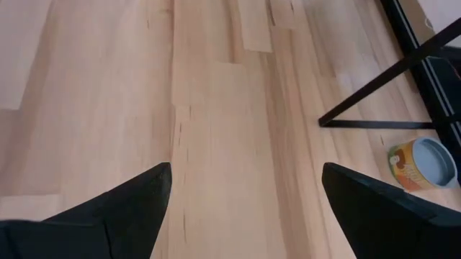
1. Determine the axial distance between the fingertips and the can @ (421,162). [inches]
Around 6.1 inches
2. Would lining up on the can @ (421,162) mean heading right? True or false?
True
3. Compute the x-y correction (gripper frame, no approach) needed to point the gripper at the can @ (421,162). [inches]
Right: 8.9 inches, down: 3.1 inches
